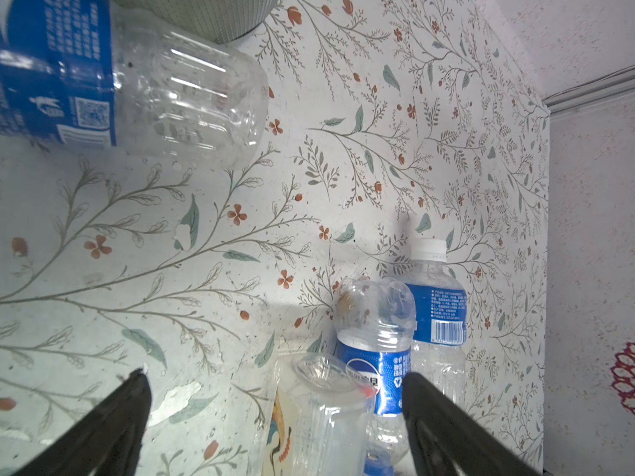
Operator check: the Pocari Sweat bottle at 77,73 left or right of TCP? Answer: left
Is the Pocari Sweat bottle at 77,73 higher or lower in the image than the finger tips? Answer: higher
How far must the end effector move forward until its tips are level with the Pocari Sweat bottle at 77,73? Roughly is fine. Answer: approximately 5 centimeters
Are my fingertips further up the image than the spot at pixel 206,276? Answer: no
